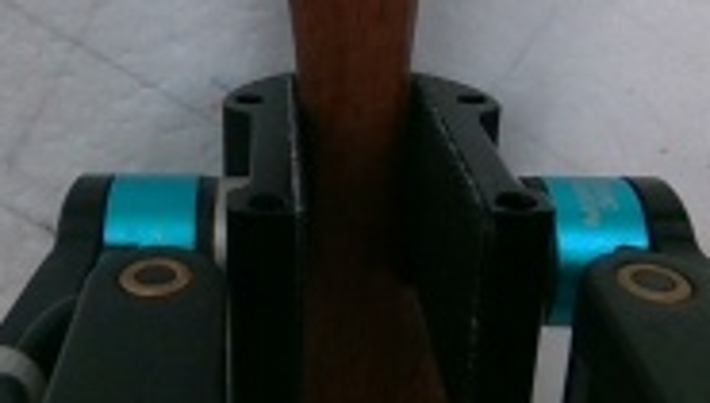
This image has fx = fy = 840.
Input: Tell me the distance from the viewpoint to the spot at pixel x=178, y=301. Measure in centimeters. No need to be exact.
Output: Approximately 6 cm.
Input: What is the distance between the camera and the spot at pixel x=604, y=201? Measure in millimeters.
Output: Maybe 76 mm.
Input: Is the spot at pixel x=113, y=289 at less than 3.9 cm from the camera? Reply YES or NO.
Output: NO
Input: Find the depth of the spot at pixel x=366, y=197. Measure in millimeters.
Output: Close to 88 mm.
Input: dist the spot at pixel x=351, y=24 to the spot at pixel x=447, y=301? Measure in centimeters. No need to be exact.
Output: Just about 3 cm.
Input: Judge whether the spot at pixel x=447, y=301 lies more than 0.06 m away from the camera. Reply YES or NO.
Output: YES
